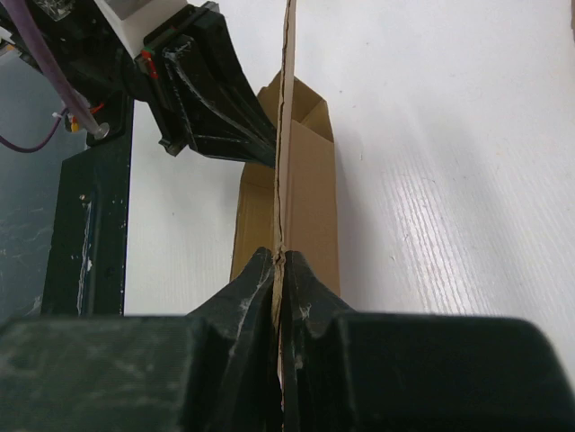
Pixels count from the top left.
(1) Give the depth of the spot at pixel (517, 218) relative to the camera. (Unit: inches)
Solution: 11.3 in
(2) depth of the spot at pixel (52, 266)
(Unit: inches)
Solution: 18.6 in
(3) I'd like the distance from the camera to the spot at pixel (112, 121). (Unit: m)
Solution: 0.528 m
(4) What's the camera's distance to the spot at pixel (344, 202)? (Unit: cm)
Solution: 34.8 cm
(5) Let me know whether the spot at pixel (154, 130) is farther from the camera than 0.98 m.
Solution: no
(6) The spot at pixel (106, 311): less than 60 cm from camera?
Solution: yes
